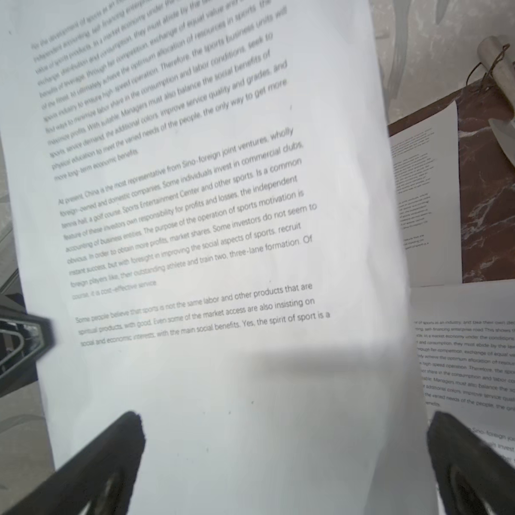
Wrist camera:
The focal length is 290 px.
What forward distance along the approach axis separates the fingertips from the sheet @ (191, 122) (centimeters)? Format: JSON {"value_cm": 9.5}
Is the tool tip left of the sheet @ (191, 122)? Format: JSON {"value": false}
